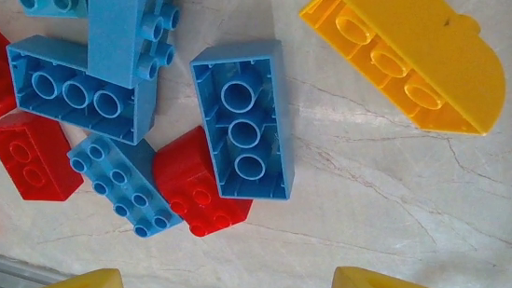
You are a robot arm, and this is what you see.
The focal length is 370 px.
To reach the upside-down blue brick located at (243, 120) in this image, which way should the rounded yellow brick located at (412, 55) go vertically?
Answer:
down
Answer farther or closer: relative to the camera, which way must the rounded yellow brick located at (412, 55) move to reach the red brick located at (197, 189)?
Answer:
farther
Compared with the rounded yellow brick located at (412, 55), is the upside-down blue brick located at (243, 120) on the right or the left in the picture?
Answer:
left
